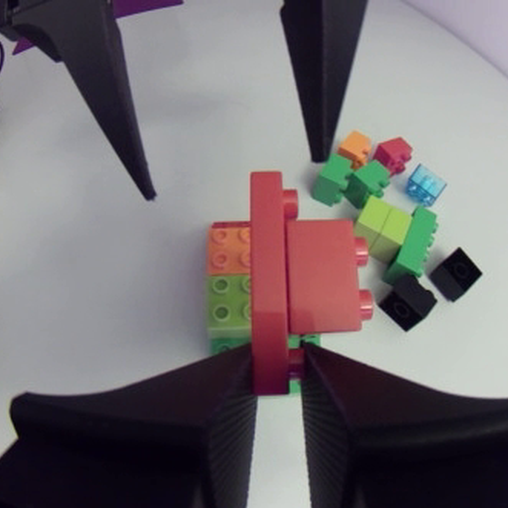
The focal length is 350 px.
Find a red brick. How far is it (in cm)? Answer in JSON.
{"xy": [324, 277], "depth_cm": 11.6}
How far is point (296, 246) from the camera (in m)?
0.118
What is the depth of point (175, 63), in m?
0.390
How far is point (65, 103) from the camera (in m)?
0.337
